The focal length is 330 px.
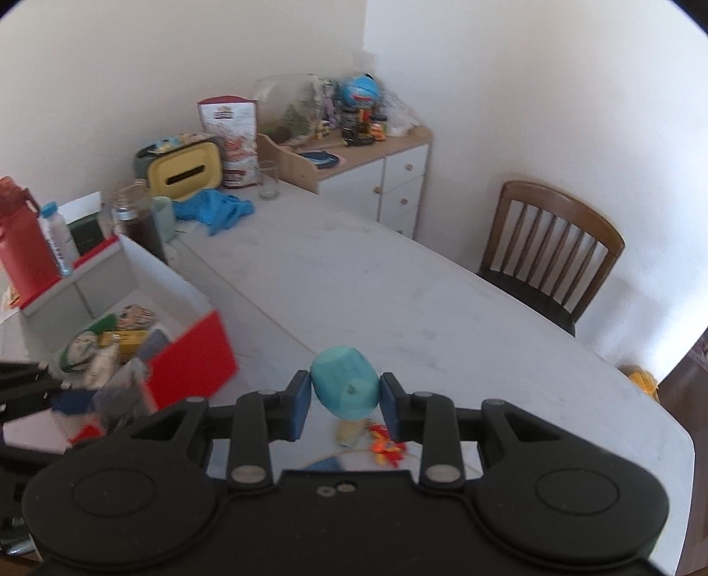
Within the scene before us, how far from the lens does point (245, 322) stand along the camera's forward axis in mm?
446

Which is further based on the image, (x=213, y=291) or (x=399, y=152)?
(x=399, y=152)

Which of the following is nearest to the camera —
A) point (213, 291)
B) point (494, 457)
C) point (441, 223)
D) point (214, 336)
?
point (494, 457)

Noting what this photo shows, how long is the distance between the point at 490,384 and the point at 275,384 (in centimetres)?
27.1

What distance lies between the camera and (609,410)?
13.75 inches

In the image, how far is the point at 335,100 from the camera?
101.7 centimetres

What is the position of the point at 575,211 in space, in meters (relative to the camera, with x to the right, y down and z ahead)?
(0.697, -0.280, 0.805)

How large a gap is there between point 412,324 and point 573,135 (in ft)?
2.81

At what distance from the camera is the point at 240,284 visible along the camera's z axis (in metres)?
0.50

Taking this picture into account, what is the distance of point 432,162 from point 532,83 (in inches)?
19.64

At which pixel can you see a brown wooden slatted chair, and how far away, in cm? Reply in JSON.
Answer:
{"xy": [553, 253], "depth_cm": 94.3}

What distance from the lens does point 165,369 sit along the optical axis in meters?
0.28

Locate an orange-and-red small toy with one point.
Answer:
[387, 445]

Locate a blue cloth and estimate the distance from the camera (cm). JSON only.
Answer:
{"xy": [217, 211], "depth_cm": 60.2}

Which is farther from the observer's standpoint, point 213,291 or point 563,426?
point 213,291

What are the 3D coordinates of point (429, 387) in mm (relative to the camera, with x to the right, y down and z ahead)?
(98, 103, 385)

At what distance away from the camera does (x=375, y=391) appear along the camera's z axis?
0.443ft

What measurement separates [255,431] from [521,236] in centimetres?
113.2

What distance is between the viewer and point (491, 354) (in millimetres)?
422

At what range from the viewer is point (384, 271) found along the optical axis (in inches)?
21.21
